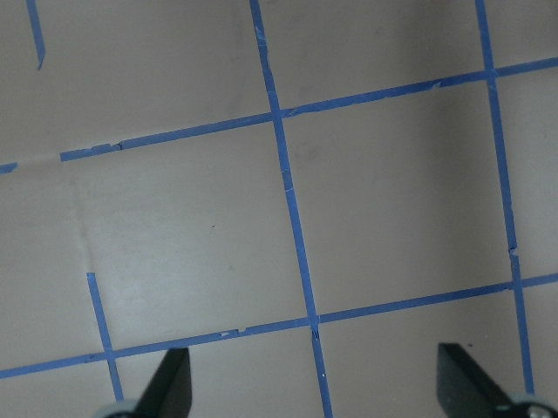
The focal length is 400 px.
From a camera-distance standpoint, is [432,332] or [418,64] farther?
[432,332]

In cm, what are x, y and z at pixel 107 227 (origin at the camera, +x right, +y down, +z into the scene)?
(-20.3, 2.4, 46.3)

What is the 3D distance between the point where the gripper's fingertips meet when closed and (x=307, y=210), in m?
0.305

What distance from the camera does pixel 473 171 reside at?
17.76 inches

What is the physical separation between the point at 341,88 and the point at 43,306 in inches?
16.86

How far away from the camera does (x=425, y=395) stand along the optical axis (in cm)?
48.0

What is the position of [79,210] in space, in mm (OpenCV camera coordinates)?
(-234, 4, 462)

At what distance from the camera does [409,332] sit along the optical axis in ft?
1.548

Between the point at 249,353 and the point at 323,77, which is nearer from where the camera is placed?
the point at 323,77

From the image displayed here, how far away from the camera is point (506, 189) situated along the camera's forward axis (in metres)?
0.453

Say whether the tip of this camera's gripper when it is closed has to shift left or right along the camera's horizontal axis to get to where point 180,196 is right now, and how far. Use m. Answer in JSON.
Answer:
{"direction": "left", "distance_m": 0.129}

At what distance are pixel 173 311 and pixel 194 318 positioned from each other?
2.6 centimetres

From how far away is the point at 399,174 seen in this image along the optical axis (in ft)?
1.486

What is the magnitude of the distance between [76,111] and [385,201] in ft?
1.188

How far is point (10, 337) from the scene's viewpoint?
0.478 meters

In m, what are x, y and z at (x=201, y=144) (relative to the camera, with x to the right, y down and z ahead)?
(-0.092, -0.069, 0.453)

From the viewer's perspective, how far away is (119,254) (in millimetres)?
466

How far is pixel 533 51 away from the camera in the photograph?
17.18 inches

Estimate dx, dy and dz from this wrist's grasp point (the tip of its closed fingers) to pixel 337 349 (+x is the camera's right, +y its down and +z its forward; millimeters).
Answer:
(53, 109, 316)

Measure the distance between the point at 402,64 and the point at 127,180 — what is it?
1.090 feet

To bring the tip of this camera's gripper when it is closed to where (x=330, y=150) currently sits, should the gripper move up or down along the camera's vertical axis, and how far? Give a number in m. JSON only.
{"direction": "up", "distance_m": 0.123}

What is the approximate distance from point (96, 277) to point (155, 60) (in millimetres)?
257

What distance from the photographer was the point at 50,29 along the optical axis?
442 millimetres

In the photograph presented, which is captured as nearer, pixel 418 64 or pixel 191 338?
pixel 418 64

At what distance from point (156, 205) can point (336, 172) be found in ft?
0.681
